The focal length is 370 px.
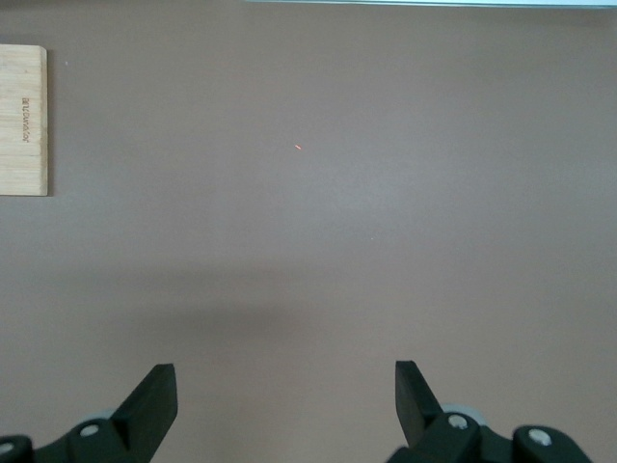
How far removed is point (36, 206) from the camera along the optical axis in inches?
24.25

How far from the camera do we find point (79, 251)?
2.035 feet

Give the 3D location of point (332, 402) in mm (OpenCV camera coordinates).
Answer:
(36, 290, 635)

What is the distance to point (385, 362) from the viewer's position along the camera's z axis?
635mm

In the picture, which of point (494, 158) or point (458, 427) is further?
point (494, 158)

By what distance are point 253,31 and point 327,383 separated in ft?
1.98

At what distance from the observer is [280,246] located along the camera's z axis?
0.63m

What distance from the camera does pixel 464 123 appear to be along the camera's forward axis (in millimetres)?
624

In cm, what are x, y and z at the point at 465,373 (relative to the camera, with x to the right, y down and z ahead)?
(26.5, 24.2, 63.7)

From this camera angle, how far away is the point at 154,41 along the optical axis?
0.61 metres

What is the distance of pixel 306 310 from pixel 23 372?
0.49 metres

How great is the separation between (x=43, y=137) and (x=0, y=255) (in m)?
0.21

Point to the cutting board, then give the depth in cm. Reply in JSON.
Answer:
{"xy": [23, 122], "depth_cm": 59.4}

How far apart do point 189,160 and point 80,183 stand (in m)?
0.19

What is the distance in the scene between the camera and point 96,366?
627 mm

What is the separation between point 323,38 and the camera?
0.62 m
